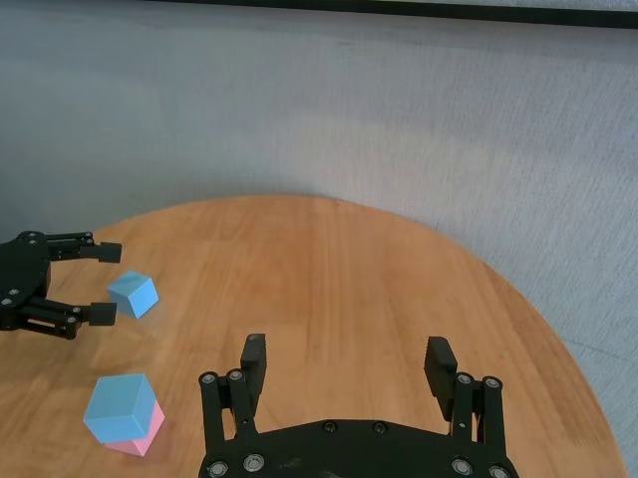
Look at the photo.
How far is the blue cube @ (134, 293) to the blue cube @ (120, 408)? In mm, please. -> The distance is about 147 mm.
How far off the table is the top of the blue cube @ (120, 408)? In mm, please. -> Its top is 59 mm up.
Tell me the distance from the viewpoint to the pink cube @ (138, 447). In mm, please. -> The depth is 259 mm.
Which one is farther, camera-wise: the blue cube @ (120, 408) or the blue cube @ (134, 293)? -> I think the blue cube @ (134, 293).
